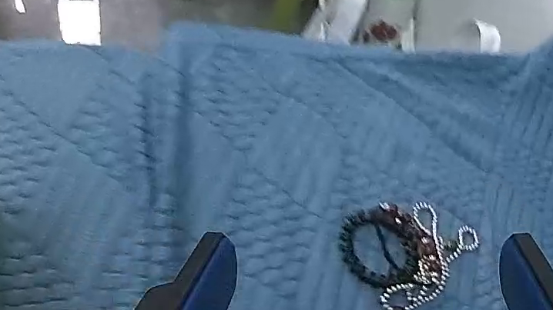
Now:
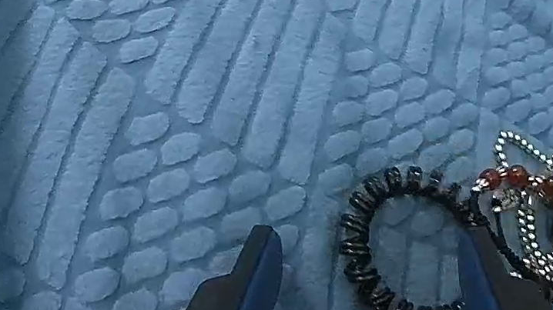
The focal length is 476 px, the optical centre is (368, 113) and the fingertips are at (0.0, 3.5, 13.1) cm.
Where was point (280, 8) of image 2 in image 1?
[313, 130]
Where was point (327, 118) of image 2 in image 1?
[332, 186]
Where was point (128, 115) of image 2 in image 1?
[239, 172]
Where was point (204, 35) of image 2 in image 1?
[277, 140]
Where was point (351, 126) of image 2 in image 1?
[344, 192]
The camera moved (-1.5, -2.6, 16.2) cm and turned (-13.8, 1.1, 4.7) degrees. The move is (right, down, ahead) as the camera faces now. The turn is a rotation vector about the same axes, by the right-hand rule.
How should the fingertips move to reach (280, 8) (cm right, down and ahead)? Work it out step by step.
Same point in image 1: (313, 130)
Lens distortion: too large to triangulate
Depth by eye ~ 16.1 cm
Right of the camera ~ -3.1 cm
Down from the camera ~ -3.7 cm
Offset = (right, down, depth) - fingertips = (-3.1, -3.7, 16.1) - (0.0, 3.5, 13.1) = (-3.1, -7.2, 3.0) cm
Between the fingers? no
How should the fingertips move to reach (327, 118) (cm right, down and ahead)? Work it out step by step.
Same point in image 1: (332, 186)
Lens distortion: too large to triangulate
Depth by eye ~ 15.1 cm
Right of the camera = (x - centre x) * depth / focal length = (327 - 368) * 15.1 / 476 = -1.3 cm
Down from the camera = (y - centre y) * depth / focal length = (118 - 113) * 15.1 / 476 = 0.2 cm
Offset = (right, down, depth) - fingertips = (-1.3, 0.2, 15.1) - (0.0, 3.5, 13.1) = (-1.3, -3.3, 2.0) cm
Between the fingers? no
